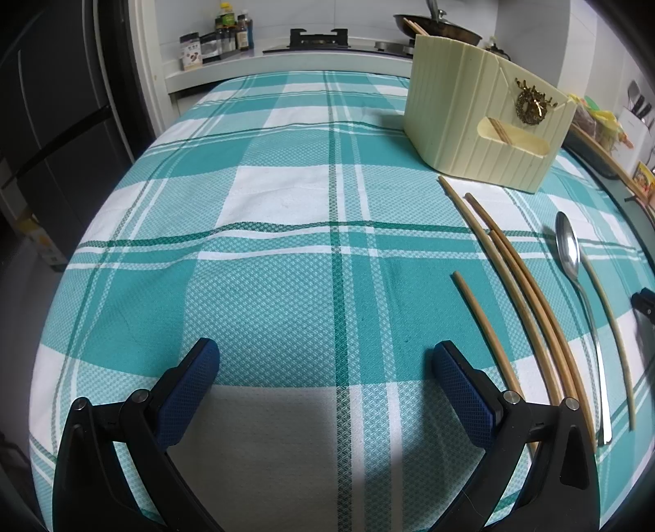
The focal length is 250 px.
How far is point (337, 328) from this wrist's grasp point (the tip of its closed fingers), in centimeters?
1.8

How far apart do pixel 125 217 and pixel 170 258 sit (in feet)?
0.273

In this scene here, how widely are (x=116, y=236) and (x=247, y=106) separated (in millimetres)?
280

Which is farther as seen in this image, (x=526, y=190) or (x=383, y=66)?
(x=383, y=66)

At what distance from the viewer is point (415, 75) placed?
0.191 meters

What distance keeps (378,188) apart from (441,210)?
0.051 m

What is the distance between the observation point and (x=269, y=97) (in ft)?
1.094

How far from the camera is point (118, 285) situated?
0.125m

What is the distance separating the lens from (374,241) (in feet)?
0.486

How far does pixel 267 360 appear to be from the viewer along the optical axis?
0.348ft

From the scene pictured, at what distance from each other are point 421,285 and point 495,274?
5.7cm

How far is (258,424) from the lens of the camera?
8.9cm

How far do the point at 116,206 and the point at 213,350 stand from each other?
190mm

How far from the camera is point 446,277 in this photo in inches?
5.30

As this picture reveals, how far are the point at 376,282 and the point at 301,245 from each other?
4.7cm

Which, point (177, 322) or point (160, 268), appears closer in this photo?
point (177, 322)

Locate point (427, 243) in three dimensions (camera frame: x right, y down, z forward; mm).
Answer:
(64, -17, 149)

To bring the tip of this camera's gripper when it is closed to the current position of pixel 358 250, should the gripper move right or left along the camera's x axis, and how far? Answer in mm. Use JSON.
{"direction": "right", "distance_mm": 19}

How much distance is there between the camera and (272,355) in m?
0.108

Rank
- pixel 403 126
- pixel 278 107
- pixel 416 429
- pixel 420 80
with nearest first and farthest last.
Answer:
pixel 416 429
pixel 420 80
pixel 403 126
pixel 278 107

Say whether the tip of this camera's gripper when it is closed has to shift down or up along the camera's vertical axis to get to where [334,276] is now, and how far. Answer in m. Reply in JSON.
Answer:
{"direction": "up", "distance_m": 0.032}

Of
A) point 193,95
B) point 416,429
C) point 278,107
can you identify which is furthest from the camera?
point 193,95

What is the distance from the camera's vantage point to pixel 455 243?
0.150 meters

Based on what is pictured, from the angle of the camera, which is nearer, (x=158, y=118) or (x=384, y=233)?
(x=384, y=233)

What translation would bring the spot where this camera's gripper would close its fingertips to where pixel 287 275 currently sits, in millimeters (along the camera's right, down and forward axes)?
(-20, -33, 2)

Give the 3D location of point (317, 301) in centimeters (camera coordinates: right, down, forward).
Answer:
(-0.4, 1.5, 12.4)

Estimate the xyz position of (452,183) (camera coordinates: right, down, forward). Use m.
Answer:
(0.112, -0.077, 0.193)
